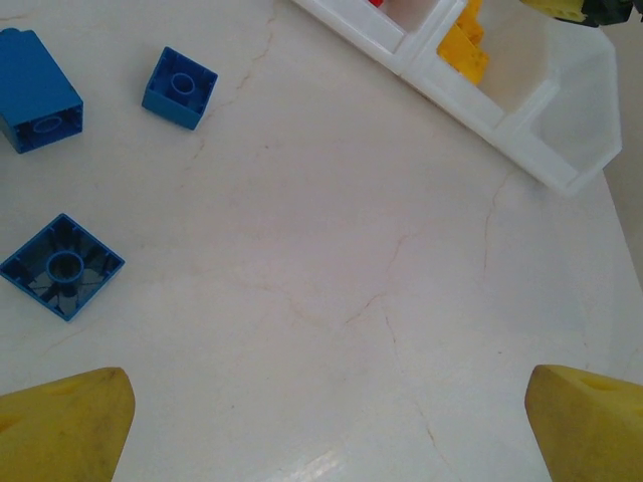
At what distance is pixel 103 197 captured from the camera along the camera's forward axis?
0.207 meters

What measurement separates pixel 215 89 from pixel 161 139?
2.06 inches

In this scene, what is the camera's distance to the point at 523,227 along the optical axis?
1.338ft

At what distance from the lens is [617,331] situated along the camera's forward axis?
467 mm

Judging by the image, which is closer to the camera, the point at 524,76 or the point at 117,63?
the point at 117,63

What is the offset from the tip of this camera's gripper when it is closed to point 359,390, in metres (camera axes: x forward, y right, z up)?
(0.171, 0.023, -0.066)

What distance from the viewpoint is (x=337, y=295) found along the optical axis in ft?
0.888

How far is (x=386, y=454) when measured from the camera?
26.5cm

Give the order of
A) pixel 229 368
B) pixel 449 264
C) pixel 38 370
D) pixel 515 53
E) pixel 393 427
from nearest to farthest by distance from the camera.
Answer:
pixel 38 370, pixel 229 368, pixel 393 427, pixel 449 264, pixel 515 53

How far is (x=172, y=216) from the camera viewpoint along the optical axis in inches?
8.82

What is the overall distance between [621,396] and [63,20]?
0.286 metres

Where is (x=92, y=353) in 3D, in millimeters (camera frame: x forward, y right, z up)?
(190, -111, -55)

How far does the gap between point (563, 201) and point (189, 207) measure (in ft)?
1.416

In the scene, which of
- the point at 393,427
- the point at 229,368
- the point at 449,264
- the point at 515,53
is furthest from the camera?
the point at 515,53

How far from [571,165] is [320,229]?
305mm

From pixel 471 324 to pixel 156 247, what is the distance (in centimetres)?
25.8

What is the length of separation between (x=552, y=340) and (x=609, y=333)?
0.123 m

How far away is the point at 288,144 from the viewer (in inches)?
10.88

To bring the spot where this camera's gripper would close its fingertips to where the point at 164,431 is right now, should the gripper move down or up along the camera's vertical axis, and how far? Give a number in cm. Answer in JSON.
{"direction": "down", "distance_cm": 6.2}

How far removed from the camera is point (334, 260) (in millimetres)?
276

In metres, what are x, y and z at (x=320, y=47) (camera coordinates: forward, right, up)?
(0.312, -0.001, 0.153)

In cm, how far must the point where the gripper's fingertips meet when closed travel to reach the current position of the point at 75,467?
5.3

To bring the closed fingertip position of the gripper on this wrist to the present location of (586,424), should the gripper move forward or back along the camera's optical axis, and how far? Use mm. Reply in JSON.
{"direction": "back", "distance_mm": 21}

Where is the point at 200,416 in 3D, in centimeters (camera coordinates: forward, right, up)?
(20.9, -6.5, -9.4)

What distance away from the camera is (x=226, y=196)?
0.244m

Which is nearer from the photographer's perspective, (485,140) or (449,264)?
(449,264)
